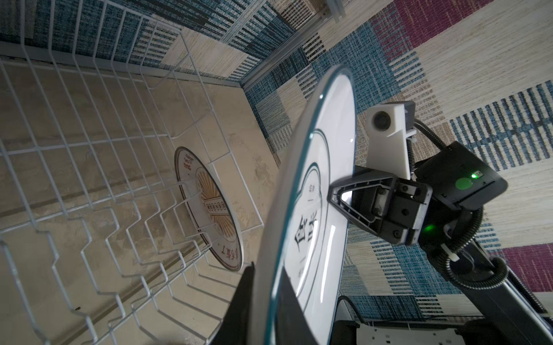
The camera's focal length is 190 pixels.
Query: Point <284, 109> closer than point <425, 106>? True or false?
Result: False.
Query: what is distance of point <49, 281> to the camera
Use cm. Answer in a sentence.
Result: The camera sees point <49, 281> at a depth of 22.4 centimetres.
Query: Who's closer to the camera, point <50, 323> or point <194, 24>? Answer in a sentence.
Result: Depth-wise, of point <50, 323> and point <194, 24>, the nearer is point <50, 323>.
